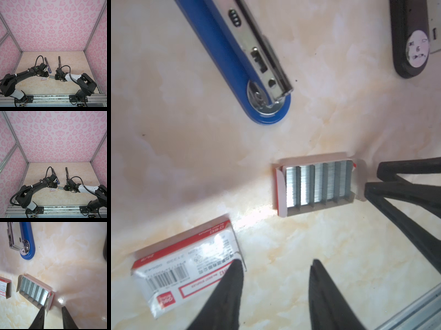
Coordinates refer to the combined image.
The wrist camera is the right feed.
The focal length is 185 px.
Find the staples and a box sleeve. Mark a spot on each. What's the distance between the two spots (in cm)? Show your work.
Staples: at (318, 186), depth ≈ 16.7 cm
Box sleeve: at (189, 268), depth ≈ 13.3 cm
Difference in the image plane ≈ 11.2 cm
Depth difference = 16.7 - 13.3 = 3.4 cm
Distance = √(difference in the image plane² + depth difference²) = √(11.2² + 3.4²) = 11.7 cm
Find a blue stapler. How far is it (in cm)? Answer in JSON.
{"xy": [241, 57], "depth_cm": 10.9}
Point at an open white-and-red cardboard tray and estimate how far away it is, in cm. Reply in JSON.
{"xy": [279, 194], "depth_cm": 15.3}
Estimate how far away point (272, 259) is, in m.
0.166
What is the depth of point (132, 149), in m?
0.119
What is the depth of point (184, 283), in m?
0.133
